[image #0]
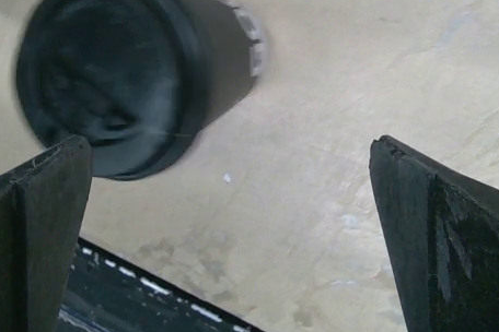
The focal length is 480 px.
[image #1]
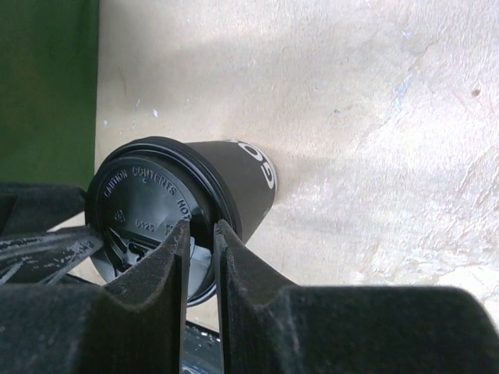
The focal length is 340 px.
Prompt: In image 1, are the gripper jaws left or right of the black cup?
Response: right

